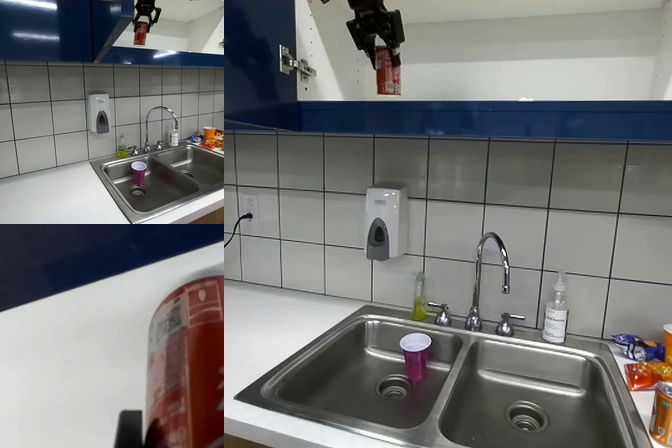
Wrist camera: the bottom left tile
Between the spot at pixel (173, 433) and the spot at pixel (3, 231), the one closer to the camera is the spot at pixel (173, 433).
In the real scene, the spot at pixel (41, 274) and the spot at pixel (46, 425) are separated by four inches, point to point.
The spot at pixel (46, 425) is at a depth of eleven inches.
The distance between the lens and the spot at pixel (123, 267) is eight inches.
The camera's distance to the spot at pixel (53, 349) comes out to nine inches.
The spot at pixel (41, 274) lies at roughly nine inches from the camera.
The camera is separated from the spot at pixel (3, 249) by ten inches.
